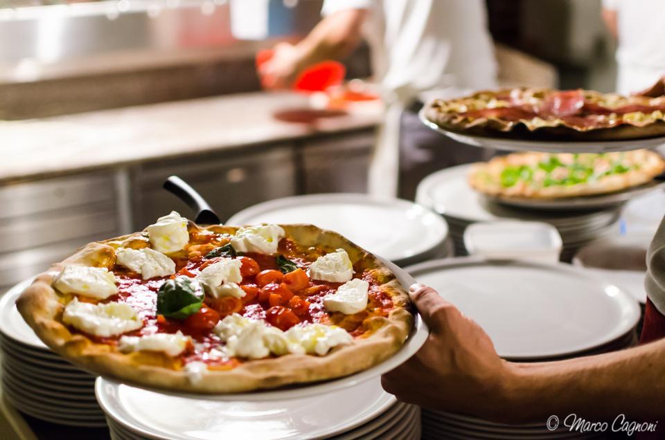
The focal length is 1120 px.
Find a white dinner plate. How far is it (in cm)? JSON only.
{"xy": [533, 305], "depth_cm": 130.4}
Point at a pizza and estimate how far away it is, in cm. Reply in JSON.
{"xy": [219, 306], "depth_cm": 101.8}
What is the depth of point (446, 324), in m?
0.99
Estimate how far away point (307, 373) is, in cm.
91.5
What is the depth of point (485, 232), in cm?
144.1
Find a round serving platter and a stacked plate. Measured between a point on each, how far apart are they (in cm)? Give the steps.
Round serving platter: at (329, 385), depth ≈ 91.3 cm
Stacked plate: at (362, 223), depth ≈ 156.3 cm
Offset in the image plane ≈ 13.7 cm
Depth offset = 156.3 − 91.3 = 65.0 cm
Distance = √(offset in the image plane² + depth offset²) = √(13.7² + 65.0²) = 66.4 cm
